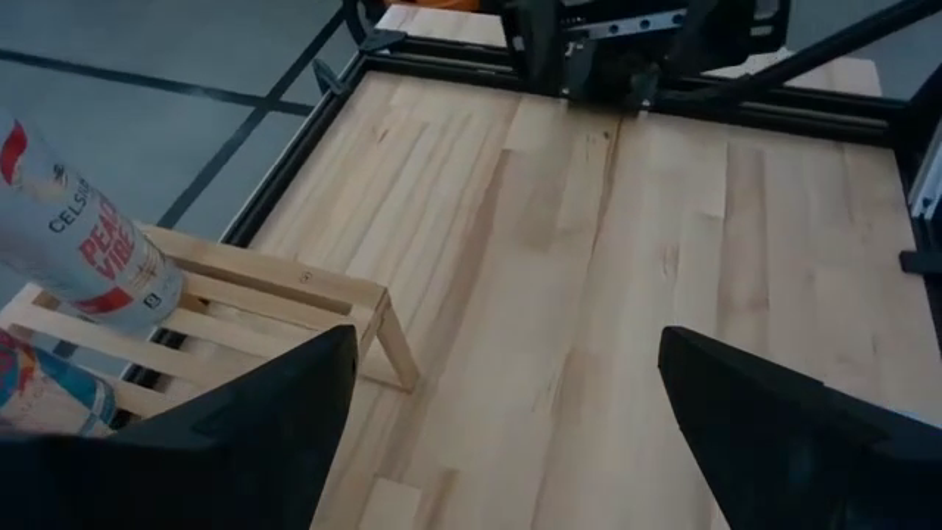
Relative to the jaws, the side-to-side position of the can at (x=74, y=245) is 218 mm to the left.
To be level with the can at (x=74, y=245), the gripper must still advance 136 mm.
